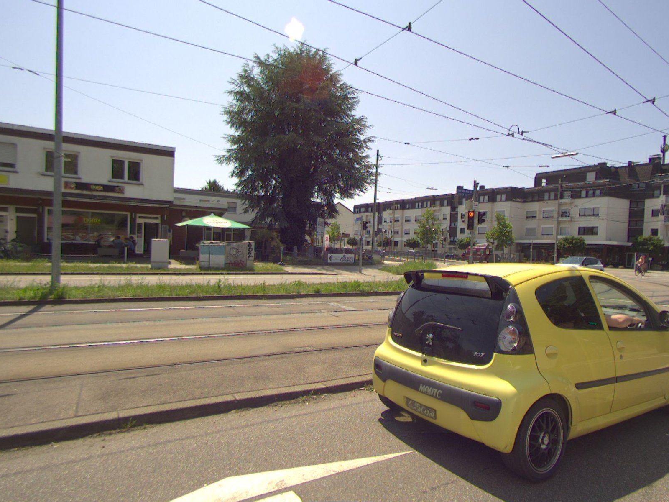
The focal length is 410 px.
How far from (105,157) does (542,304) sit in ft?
87.3

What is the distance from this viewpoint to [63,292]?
916cm

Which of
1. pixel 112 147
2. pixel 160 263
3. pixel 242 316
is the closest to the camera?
pixel 242 316

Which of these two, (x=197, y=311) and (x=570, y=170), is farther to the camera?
(x=570, y=170)

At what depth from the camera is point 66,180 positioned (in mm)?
23324

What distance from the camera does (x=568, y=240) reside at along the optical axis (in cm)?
5964

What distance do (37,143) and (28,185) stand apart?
225cm

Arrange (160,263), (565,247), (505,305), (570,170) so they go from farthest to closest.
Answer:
1. (570,170)
2. (565,247)
3. (160,263)
4. (505,305)

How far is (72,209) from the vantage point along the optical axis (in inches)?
1159

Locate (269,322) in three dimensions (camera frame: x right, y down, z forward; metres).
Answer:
(-1.21, 1.29, 7.70)

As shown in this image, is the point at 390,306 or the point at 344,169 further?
the point at 344,169

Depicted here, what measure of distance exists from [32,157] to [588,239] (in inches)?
2604

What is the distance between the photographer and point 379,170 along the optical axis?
40.9m

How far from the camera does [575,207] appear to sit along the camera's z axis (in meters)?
64.2

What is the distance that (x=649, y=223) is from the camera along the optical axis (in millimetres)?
60680

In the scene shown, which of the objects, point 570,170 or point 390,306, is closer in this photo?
point 390,306

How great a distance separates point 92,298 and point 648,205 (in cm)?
7366

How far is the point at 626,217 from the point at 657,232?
5.87 m

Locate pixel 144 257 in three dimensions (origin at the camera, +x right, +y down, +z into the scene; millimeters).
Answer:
(-11593, 353, 25159)

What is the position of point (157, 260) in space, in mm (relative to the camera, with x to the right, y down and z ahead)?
(-8942, 473, 20779)

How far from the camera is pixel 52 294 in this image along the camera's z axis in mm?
8949

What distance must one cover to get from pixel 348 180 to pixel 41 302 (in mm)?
28170

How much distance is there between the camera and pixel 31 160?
22.6 meters
